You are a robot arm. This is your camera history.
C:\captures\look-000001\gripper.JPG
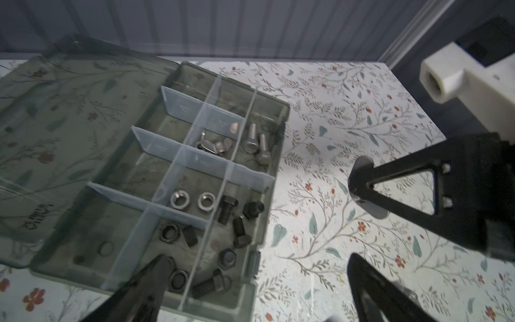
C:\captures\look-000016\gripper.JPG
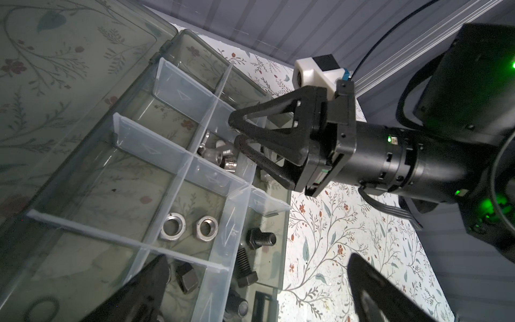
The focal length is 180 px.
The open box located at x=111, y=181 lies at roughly 16.7 centimetres from the camera.
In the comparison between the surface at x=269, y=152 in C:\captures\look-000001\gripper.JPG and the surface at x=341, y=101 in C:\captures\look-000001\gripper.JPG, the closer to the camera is the surface at x=269, y=152 in C:\captures\look-000001\gripper.JPG.
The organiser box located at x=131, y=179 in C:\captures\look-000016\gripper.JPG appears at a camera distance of 17.6 centimetres.
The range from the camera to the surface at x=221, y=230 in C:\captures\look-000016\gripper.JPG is 19.6 centimetres.
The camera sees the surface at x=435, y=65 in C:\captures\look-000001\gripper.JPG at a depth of 13.8 centimetres.
